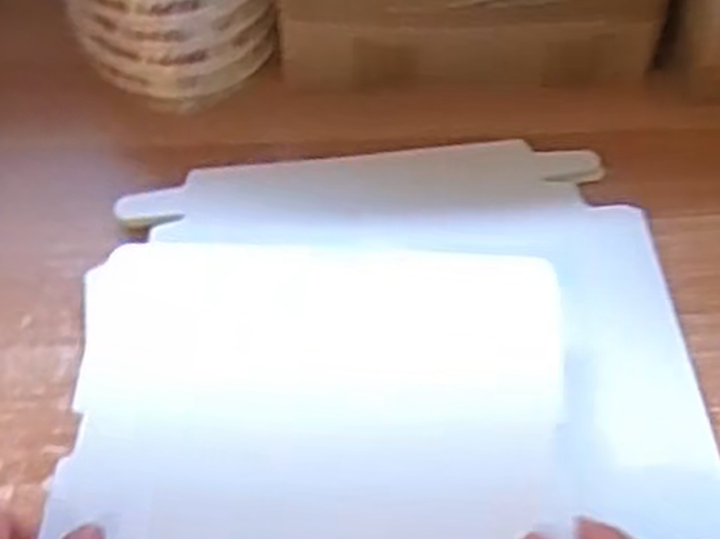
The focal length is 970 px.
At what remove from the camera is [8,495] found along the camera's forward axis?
55.9cm

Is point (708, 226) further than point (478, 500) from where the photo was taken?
Yes

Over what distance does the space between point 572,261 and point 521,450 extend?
16.3 cm

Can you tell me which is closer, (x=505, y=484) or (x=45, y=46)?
(x=505, y=484)

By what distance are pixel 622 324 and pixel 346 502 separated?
8.44 inches

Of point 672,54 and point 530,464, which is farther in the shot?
point 672,54

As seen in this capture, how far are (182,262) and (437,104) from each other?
232 mm

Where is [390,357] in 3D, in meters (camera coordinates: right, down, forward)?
(0.017, 0.049, 0.530)

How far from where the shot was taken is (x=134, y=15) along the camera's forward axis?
0.640 metres

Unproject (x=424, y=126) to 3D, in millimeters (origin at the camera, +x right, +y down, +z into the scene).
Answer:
(48, -102, 712)

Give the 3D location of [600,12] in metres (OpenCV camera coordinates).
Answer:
(0.159, -0.168, 0.640)

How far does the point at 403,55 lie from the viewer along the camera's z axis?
65.3 cm

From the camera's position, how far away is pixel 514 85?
0.703 meters

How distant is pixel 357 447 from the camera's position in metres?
0.501

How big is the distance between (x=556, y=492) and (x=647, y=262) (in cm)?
19.7

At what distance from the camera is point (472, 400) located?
1.688 ft

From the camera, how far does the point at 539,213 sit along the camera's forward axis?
2.099 ft

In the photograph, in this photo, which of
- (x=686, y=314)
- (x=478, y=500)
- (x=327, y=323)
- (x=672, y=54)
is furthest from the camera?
(x=672, y=54)

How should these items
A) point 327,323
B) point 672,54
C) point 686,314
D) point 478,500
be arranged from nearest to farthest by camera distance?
point 478,500
point 327,323
point 686,314
point 672,54

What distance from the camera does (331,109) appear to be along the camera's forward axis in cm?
70.3

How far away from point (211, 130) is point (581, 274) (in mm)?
273

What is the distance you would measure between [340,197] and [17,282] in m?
0.209

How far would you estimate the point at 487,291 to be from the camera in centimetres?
55.5
